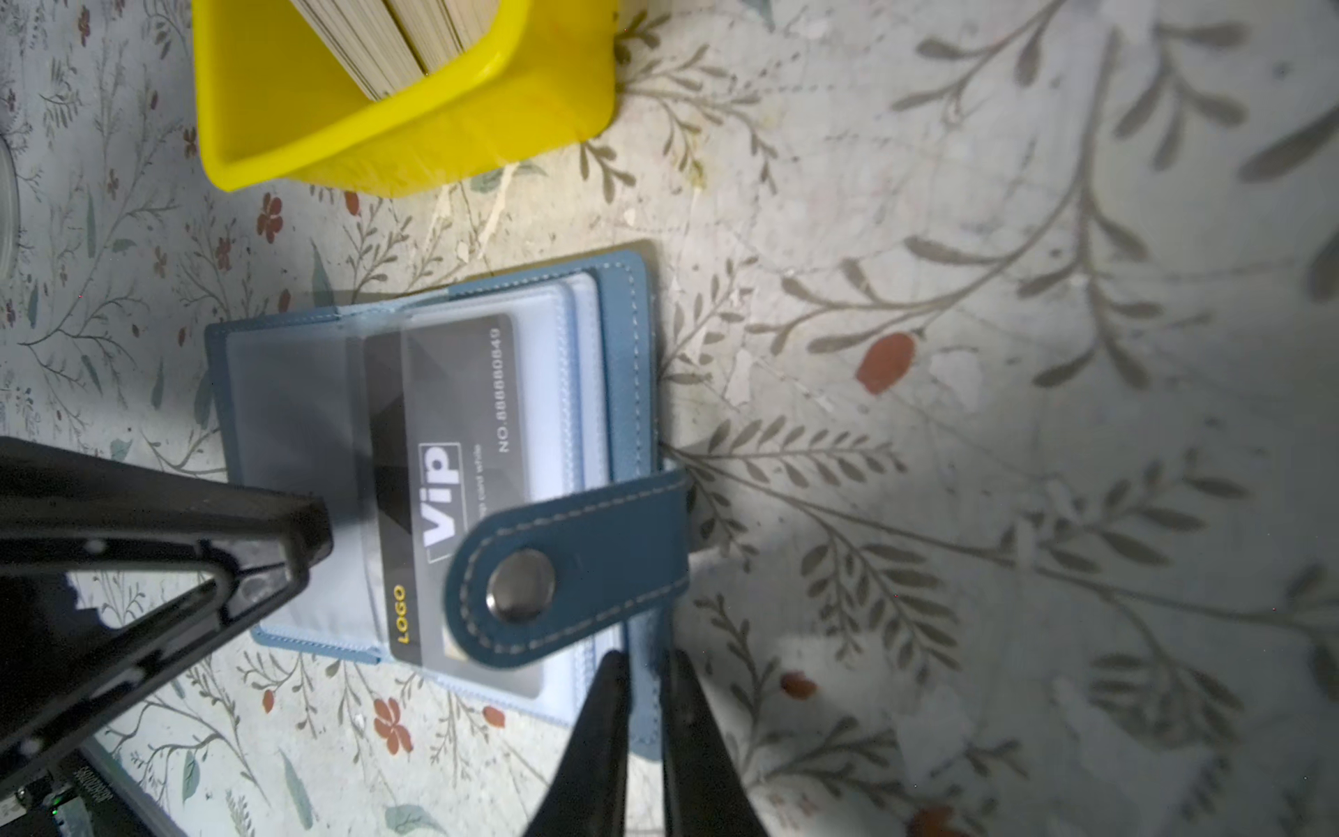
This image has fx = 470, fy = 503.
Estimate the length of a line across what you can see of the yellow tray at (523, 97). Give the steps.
Real size ≈ 9.3 cm
Edge pixels: (197, 98), (614, 98)
Apparent size = 614 - 197 = 417 px
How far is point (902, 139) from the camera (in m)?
0.081
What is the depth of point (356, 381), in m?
0.125
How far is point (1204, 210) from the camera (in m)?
0.065
